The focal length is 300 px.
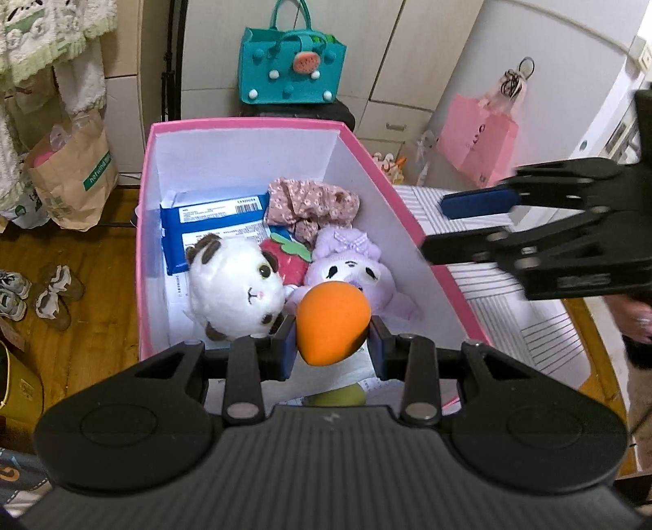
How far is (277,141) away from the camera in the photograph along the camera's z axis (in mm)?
312

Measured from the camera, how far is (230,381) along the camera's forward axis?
0.073 metres

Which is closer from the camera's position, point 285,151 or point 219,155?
point 219,155

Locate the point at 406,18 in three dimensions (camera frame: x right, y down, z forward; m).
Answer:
(0.270, -0.836, 0.824)

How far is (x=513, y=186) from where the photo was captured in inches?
7.07

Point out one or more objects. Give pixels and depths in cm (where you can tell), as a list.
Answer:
- strawberry toy (283, 261)
- purple plush (351, 265): 25.9 cm
- green ball (338, 396): 21.3 cm
- teal bag (291, 61): 71.4 cm
- white plush (232, 285): 19.6 cm
- pink box (245, 122): 27.9 cm

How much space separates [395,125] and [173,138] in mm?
1160

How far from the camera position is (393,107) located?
3.754 feet

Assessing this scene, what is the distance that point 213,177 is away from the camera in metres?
0.314

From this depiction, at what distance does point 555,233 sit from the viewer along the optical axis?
0.116m

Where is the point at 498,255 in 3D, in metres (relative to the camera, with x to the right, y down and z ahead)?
(0.084, 0.001, 0.137)

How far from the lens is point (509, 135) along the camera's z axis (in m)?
0.809

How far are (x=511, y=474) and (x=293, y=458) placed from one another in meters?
0.040

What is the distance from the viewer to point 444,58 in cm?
99.8

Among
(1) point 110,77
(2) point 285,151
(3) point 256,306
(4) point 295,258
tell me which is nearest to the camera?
(3) point 256,306

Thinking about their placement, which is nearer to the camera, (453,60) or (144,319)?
(144,319)

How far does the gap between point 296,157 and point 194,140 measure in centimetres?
11.8

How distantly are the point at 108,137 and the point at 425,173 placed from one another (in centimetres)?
134.9
